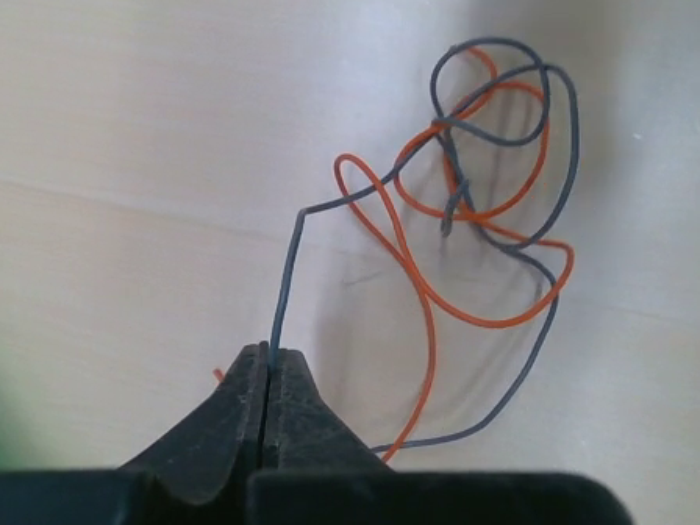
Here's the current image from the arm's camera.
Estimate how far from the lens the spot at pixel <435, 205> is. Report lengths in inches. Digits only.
8.2
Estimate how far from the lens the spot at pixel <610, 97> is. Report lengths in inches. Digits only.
8.1
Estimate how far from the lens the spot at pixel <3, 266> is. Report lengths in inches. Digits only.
8.6
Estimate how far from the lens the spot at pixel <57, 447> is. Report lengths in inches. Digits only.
8.4
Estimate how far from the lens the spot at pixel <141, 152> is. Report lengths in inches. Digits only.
8.5
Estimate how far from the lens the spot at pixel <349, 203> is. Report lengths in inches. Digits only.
8.3
